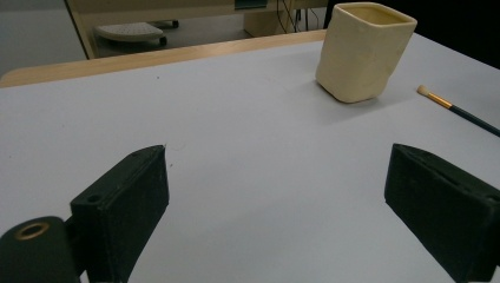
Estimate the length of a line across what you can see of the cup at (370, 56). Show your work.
Real size ≈ 10.0 cm
Edge pixels: (325, 35), (395, 68)
Size in the image = √((395 − 325)² + (68 − 35)²) = 77 px
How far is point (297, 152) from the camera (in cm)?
28.2
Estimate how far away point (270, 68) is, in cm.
41.9
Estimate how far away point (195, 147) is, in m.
0.275
